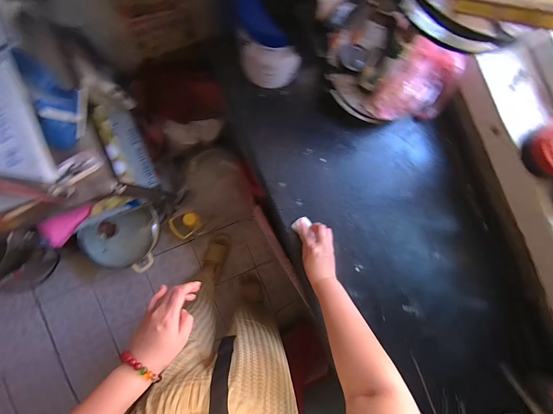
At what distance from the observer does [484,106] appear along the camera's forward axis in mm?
576

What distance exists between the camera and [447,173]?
2.201ft

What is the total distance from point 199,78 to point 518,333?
121.9 cm

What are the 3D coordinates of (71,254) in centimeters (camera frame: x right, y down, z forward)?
(-89.3, 20.8, 118.0)

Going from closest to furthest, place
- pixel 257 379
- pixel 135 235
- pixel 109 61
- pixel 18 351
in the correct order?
1. pixel 257 379
2. pixel 109 61
3. pixel 135 235
4. pixel 18 351

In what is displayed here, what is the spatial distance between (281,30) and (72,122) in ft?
1.467

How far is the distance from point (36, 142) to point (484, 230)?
96.8cm

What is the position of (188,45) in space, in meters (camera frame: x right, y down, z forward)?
(-0.294, -0.544, 0.908)

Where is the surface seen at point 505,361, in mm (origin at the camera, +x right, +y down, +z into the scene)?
(571, 386, 671)

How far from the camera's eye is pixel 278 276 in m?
1.354

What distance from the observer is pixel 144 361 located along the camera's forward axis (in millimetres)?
370

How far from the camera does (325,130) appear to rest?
2.069 feet

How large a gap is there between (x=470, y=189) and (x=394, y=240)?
0.229 m

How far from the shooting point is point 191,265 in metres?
1.358

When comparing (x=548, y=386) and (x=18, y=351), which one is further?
(x=18, y=351)

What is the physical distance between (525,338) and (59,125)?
3.746ft

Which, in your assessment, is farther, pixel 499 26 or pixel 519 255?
pixel 519 255

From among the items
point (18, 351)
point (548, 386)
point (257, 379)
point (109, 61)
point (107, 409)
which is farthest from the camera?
point (18, 351)

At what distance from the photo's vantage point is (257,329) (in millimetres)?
719

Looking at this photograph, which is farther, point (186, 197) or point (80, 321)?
point (80, 321)

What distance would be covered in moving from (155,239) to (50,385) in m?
0.992

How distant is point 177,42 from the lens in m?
0.892

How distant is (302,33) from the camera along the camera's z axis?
1.568 ft
